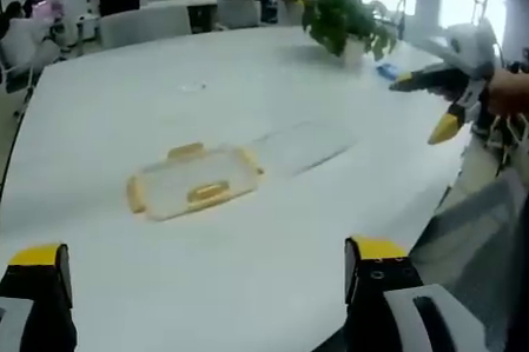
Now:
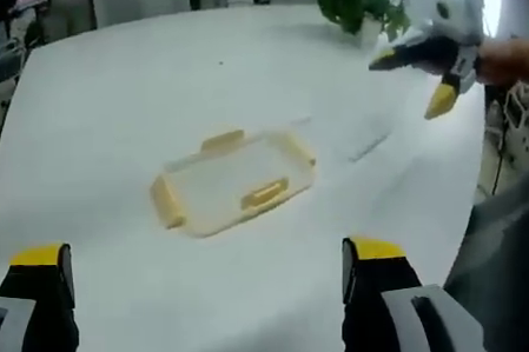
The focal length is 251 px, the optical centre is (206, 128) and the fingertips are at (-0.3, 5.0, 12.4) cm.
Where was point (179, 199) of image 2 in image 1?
[143, 193]
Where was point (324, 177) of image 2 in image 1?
[270, 183]
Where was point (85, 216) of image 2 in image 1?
[75, 201]
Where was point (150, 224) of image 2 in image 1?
[121, 209]
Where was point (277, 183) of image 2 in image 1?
[217, 184]
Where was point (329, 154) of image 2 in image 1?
[279, 166]
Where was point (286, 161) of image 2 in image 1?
[237, 169]
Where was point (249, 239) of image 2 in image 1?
[193, 225]
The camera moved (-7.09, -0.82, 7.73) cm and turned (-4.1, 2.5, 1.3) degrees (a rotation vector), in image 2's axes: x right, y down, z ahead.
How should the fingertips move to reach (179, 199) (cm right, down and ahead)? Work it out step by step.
In image 1: (143, 193)
Lens distortion: small
Corrected for the turn = (143, 193) rotated by (4.1, -2.5, -1.3) degrees = (134, 176)
Shift in x = 134 − 179 = -45 px
Pixels from centre = 134 − 206 = -72 px
Depth = (focal length × move right − pixels from centre × move ahead) / shift = (251 × (-7.09) − (-72) × 7.73) / (-45) = (-1779.59 − (-556.56)) / (-45) = -1223.03 / (-45) = 27.2 cm
Right of the camera ≈ -3.1 cm
Down from the camera ≈ 8.0 cm
From the fingertips = (right, down, depth) − fingertips = (-3.1, 8.0, 27.2) − (-0.3, 5.0, 12.4) = (-2.8, 3.0, 14.8) cm
Is that point where the fingertips would close? no
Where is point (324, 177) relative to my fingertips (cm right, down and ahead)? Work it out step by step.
In image 1: (270, 183)
Lens distortion: too large to triangulate
Depth by eye ≈ 29.2 cm
Right of the camera ≈ 15.1 cm
Down from the camera ≈ 6.3 cm
From the fingertips = (right, down, depth) − fingertips = (15.1, 6.3, 29.2) − (-0.3, 5.0, 12.4) = (15.4, 1.3, 16.8) cm
Is that point where the fingertips would close? no
